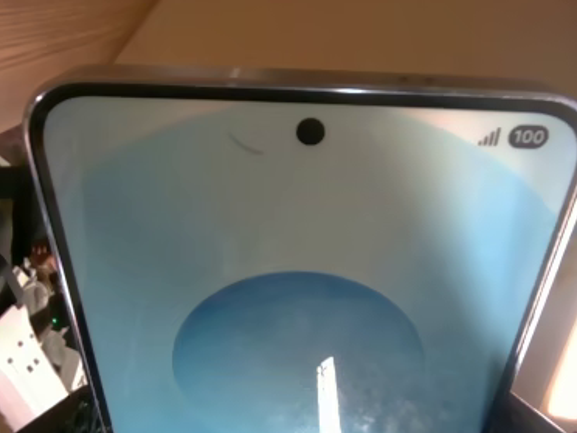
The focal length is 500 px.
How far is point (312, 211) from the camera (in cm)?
6.8
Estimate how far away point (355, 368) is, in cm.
8.2
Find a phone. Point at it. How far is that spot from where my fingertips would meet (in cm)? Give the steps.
Where the fingertips would meet: at (290, 412), depth ≈ 9.5 cm
Phone: at (310, 222), depth ≈ 6.9 cm
Forward = object depth - fingertip depth = 6.9 - 9.5 = -2.6 cm
Right of the fingertips ≈ 0.3 cm
Down from the fingertips ≈ -3.5 cm
Total distance = sqrt(forward^2 + right^2 + down^2) = sqrt((-2.6)^2 + 0.3^2 + (-3.5)^2) = 4.4 cm
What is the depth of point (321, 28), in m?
0.799
